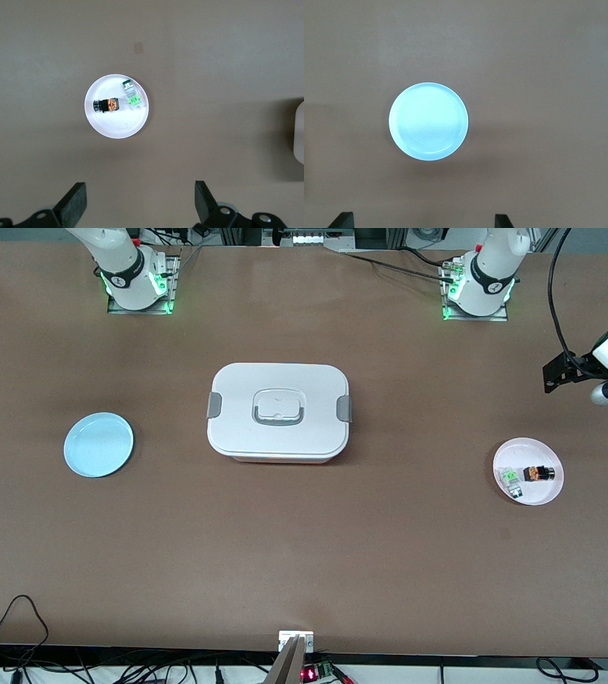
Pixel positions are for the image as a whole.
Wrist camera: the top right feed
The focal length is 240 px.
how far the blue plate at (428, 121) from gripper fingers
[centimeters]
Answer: 41.9 centimeters
